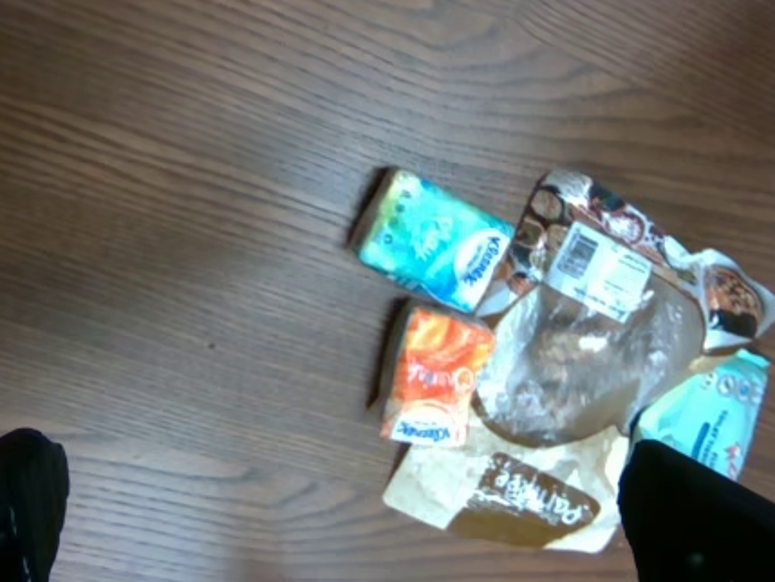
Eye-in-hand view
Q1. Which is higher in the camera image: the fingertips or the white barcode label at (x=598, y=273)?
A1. the white barcode label at (x=598, y=273)

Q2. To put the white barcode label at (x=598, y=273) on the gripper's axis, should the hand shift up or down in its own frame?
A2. down

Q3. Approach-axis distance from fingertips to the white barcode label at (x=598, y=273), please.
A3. 218mm

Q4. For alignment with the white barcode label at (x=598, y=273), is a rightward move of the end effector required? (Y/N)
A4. Y

